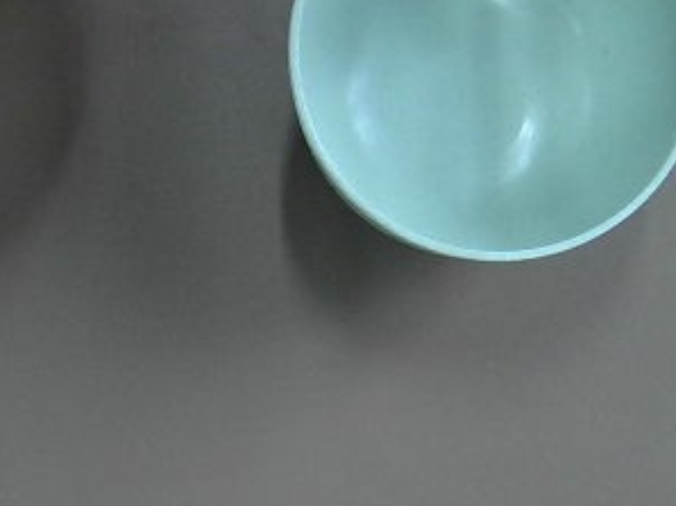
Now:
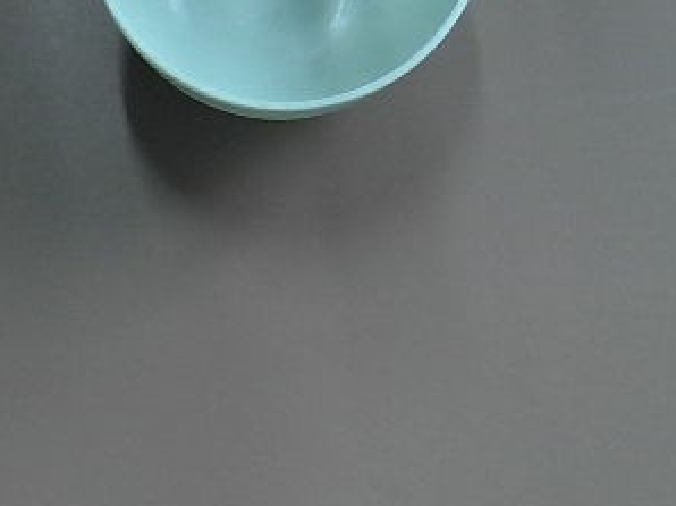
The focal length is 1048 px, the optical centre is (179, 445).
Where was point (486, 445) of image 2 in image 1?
out of view
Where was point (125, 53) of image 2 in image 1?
[290, 153]
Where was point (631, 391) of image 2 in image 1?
out of view
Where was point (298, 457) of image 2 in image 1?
out of view
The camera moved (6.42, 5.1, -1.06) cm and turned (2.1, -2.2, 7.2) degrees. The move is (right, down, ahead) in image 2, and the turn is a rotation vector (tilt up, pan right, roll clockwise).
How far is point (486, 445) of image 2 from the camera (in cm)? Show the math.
Same point in image 1: out of view, so can't triangulate
Depth ≈ 40.1 cm
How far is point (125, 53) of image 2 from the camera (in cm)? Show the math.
Same point in image 1: (290, 153)
Lens distortion: small
Without the rotation = (290, 153) rotated by (-2.1, 2.2, -7.2) degrees = (295, 179)
Parallax in x = 295 - 125 = 170 px
Pixels from centre = 295 - 179 = 116 px
Depth = (focal length * move right - pixels from centre * move ahead) / parallax = (1048 * 6.42 - 116 * (-1.06)) / 170 = (6728.16 - (-122.96)) / 170 = 6851.12 / 170 = 40.3 cm
